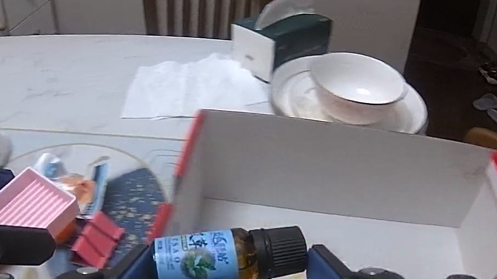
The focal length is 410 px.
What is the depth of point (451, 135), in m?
1.796
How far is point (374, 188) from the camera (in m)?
0.374
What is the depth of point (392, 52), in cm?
135.1
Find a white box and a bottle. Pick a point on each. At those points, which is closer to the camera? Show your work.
White box: pixel (425, 209), depth ≈ 37.8 cm
Bottle: pixel (209, 261), depth ≈ 13.9 cm
Comparison: 13.9 < 37.8
Closer: bottle
